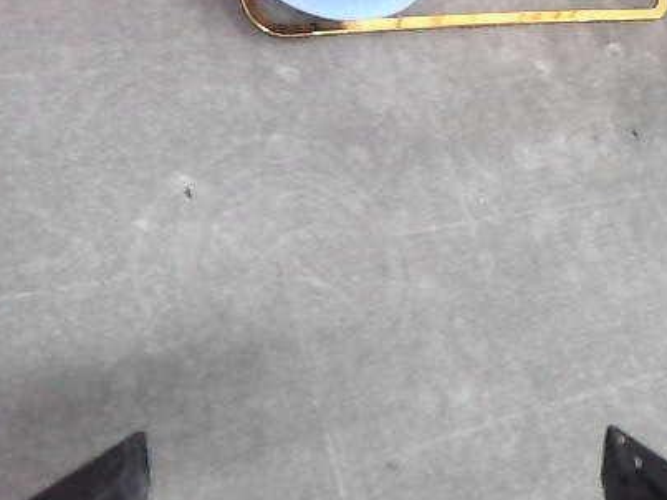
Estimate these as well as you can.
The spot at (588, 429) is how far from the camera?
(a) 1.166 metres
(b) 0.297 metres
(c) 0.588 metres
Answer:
b
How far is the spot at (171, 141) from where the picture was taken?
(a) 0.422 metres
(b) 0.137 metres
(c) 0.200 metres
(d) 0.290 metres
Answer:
d
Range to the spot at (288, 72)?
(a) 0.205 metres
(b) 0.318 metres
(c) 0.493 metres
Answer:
b
